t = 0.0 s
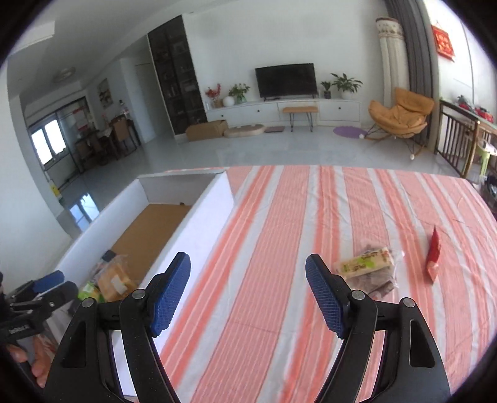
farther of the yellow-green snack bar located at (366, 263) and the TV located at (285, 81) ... the TV
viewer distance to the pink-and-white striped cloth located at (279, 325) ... 0.2 metres
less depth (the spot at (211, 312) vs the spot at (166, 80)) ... the spot at (211, 312)
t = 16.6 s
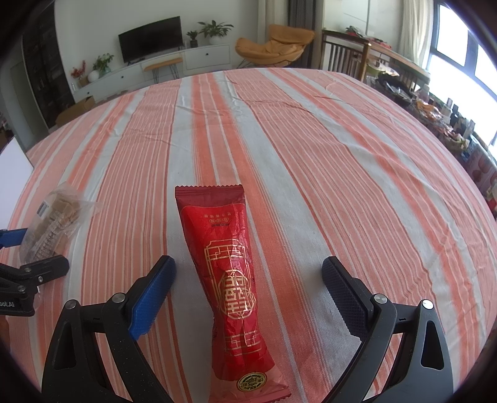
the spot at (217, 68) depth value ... 2.1 metres
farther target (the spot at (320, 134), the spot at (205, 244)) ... the spot at (320, 134)
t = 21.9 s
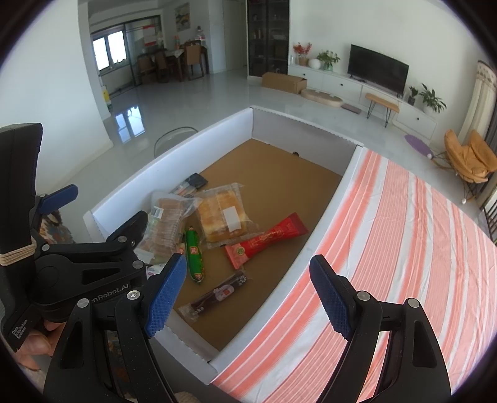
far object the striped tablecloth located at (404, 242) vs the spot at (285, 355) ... the striped tablecloth located at (404, 242)
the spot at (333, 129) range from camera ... 1.7 metres
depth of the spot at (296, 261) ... 0.2 metres
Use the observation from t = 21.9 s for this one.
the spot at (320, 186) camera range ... 0.4 metres
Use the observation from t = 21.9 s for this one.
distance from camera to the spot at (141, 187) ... 0.3 metres
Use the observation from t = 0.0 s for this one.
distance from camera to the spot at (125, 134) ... 3.3 metres
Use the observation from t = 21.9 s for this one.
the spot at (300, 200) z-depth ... 0.4 metres
